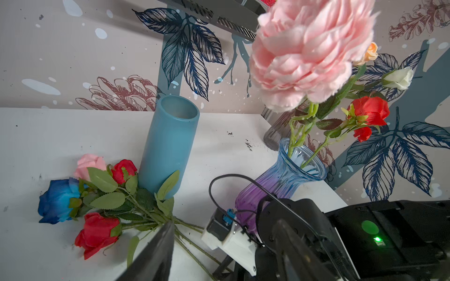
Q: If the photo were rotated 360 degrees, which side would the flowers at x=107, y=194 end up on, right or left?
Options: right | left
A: left
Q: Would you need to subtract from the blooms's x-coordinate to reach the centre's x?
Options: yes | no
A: no
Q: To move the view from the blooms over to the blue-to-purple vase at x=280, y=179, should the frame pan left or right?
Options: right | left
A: right
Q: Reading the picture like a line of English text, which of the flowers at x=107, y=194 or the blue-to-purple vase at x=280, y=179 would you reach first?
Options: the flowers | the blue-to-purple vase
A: the flowers
